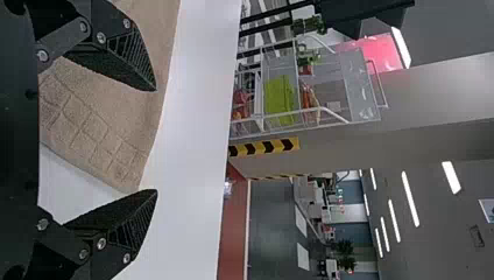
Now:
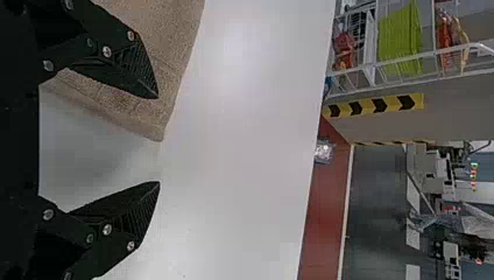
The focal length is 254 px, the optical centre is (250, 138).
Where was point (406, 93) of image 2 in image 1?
[286, 137]
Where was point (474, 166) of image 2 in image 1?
[341, 192]
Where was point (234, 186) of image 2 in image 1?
[178, 212]
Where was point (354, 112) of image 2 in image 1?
[249, 152]
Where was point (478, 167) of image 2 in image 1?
[343, 192]
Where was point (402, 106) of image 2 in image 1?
[284, 148]
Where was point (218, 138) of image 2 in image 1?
[169, 182]
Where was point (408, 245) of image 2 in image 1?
[300, 267]
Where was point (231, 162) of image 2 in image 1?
[176, 197]
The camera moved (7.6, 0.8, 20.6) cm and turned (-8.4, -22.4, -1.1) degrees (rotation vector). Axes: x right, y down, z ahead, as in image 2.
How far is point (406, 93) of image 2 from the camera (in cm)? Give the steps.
Match in image 1: (286, 137)
Lens distortion: small
Without the rotation = (286, 137) rotated by (8.4, 22.4, 1.1) degrees = (401, 98)
Shift in x = 401 - 406 = -5 px, too small to triangulate
Depth: about 189.2 cm
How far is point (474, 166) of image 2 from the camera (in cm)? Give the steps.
Match in image 1: (341, 192)
Lens distortion: small
Without the rotation = (341, 192) rotated by (8.4, 22.4, 1.1) degrees = (474, 166)
Shift in x = 474 - 474 = 0 px, too small to triangulate
Depth: about 1000.1 cm
